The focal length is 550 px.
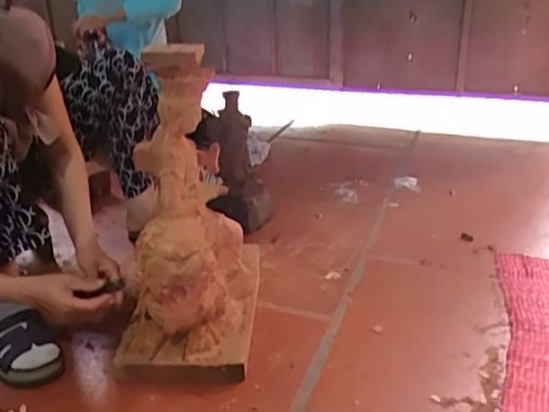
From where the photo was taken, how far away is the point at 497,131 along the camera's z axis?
77.59 inches

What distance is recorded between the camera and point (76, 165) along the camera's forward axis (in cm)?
109.4

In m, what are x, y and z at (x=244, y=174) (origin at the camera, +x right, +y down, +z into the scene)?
(-0.078, -0.082, 1.412)

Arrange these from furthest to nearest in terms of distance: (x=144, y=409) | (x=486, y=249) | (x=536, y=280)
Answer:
(x=486, y=249) > (x=536, y=280) > (x=144, y=409)

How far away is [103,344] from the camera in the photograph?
1025 millimetres

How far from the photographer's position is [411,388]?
91.0 cm

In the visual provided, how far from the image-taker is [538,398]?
86.8 cm

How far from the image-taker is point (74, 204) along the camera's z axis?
42.55 inches

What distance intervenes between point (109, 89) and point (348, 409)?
0.834m

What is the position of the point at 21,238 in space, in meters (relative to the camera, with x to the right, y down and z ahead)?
(-0.425, 0.055, 0.919)

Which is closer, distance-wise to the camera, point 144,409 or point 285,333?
point 144,409

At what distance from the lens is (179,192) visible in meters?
0.885

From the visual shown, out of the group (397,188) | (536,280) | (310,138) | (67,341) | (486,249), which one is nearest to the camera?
(67,341)

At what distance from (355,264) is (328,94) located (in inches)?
35.87

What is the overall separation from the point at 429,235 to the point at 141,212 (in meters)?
0.719

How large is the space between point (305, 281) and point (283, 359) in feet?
1.008

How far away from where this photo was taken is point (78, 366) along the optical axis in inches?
38.48

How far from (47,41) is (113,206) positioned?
0.660 metres

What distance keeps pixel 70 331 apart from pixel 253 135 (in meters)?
1.290

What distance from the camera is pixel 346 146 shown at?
2.100m

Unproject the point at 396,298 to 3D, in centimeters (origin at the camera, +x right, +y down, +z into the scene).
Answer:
(25.5, 19.3, 114.8)

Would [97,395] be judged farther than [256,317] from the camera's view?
No

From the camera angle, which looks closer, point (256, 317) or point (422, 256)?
point (256, 317)
